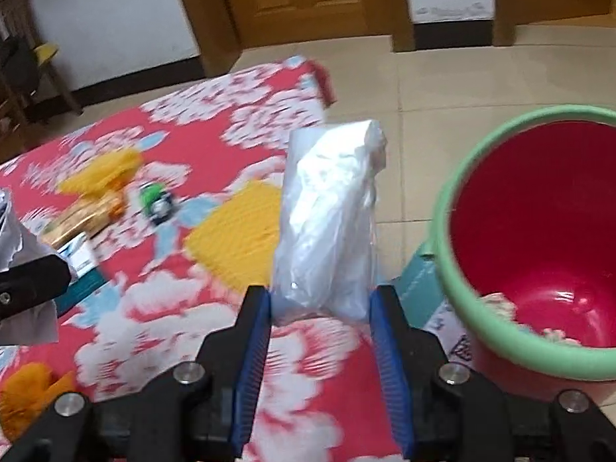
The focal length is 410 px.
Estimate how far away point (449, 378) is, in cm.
7.5
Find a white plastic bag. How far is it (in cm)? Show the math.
Position in the image: (325, 250)
Edges: (280, 219), (374, 226)
Span in the image = sqrt((374 - 280)**2 + (226 - 219)**2) = 94 px
Physical span ~ 3.0 cm
Distance = focal length * physical span / span in the image = 410 * 3.0 / 94 = 13.1 cm
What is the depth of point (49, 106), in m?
2.048
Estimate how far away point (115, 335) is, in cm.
23.8
